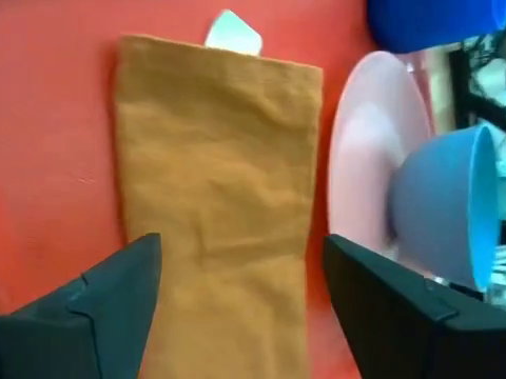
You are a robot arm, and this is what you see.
Estimate the left/right move needed to align the gripper with the blue cup at pixel (413, 25). Answer: 16.0 centimetres right.
How far ahead of your fingertips is the blue cup at pixel (413, 25), counting only the way the gripper faces? Answer: 22.8 centimetres.
